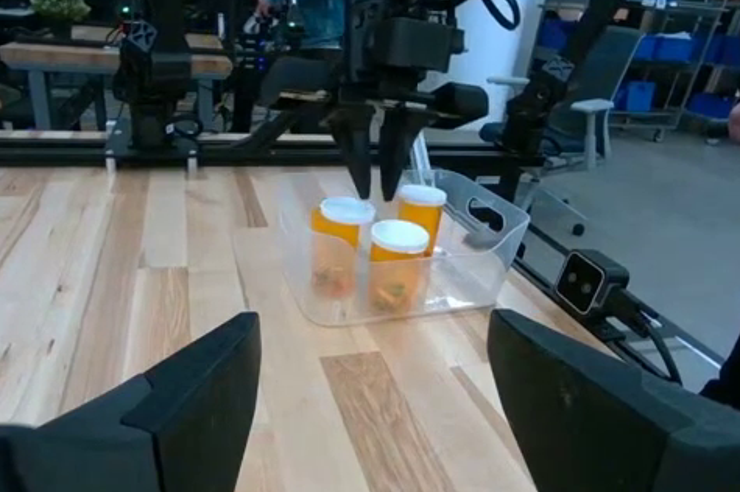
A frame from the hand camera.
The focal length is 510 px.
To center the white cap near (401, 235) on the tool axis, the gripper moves 0.041 metres to the right and 0.072 metres down.
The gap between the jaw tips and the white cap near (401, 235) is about 0.292 metres.
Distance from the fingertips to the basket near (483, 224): 0.399 metres.
